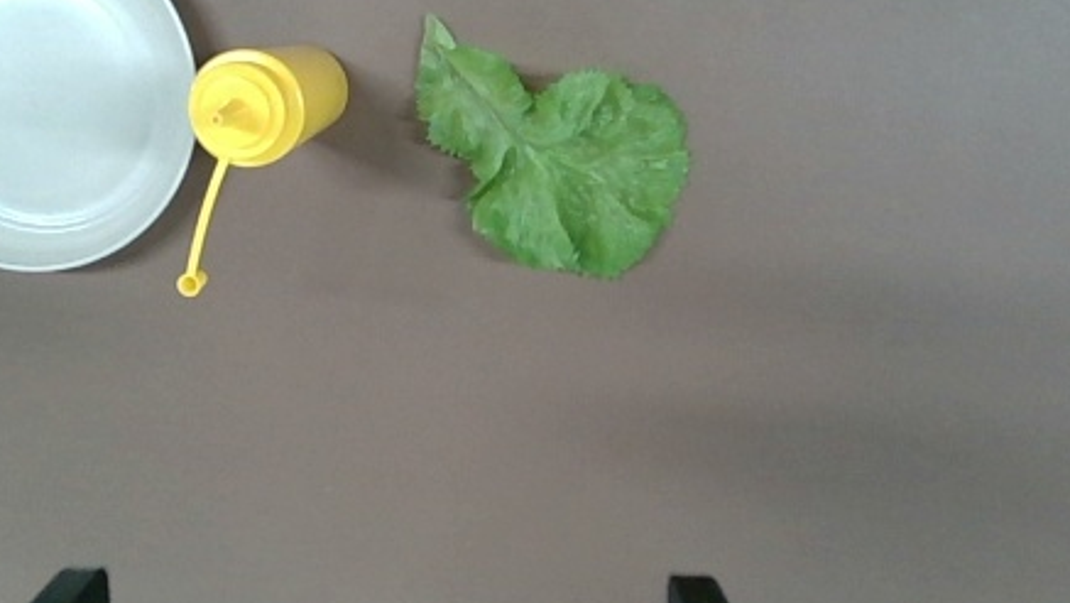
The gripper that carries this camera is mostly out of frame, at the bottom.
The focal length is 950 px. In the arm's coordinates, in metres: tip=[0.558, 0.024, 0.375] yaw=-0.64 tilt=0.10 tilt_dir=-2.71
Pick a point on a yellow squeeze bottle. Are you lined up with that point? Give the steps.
Yellow squeeze bottle: at (260, 101)
Spot straight below the gripper: (465, 222)
Gap right in the picture ≈ -0.074 m
Gap up in the picture ≈ 0.074 m
Picture right, in the arm's axes = (cos(yaw), sin(yaw)) = (cos(-0.64), sin(-0.64)) = (0.802, -0.597)
Picture up, in the arm's axes = (-sin(yaw), cos(yaw)) = (0.597, 0.802)
Move = gap right · picture right + gap up · picture up = -0.074 · (0.802, -0.597) + 0.074 · (0.597, 0.802) = (-0.015, 0.104) m
New position = tip + move = (0.558, 0.024) + (-0.015, 0.104) = (0.543, 0.128) m
Distance to move = √((-0.015)² + 0.104²) = 0.105 m
Lined up (within 0.02 m)? 0.105 ≥ 0.02, so no
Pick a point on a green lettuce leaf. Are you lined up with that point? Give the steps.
Green lettuce leaf: at (576, 160)
Spot straight below the gripper: (465, 222)
Gap right in the picture ≈ 0.061 m
Gap up in the picture ≈ 0.035 m
Picture right, in the arm's axes = (cos(yaw), sin(yaw)) = (cos(-0.64), sin(-0.64)) = (0.802, -0.597)
Picture up, in the arm's axes = (-sin(yaw), cos(yaw)) = (0.597, 0.802)
Move = gap right · picture right + gap up · picture up = 0.061 · (0.802, -0.597) + 0.035 · (0.597, 0.802) = (0.070, -0.008) m
New position = tip + move = (0.558, 0.024) + (0.070, -0.008) = (0.628, 0.016) m
Distance to move = √(0.070² + (-0.008)²) = 0.070 m
Lined up (within 0.02 m)? 0.070 ≥ 0.02, so no
